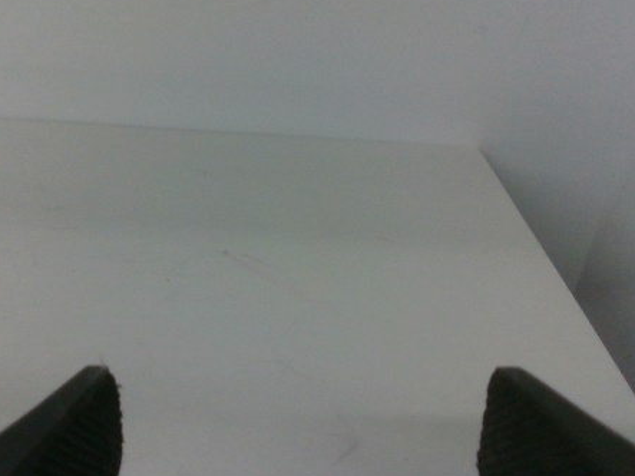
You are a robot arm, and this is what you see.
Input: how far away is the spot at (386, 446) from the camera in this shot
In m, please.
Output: 0.312
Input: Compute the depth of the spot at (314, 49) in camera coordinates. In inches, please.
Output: 23.4
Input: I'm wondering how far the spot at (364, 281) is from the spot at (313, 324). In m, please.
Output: 0.060
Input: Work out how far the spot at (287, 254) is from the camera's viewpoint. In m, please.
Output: 0.450
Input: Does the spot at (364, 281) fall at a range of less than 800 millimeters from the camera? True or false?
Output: true
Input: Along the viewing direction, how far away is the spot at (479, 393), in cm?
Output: 35.2
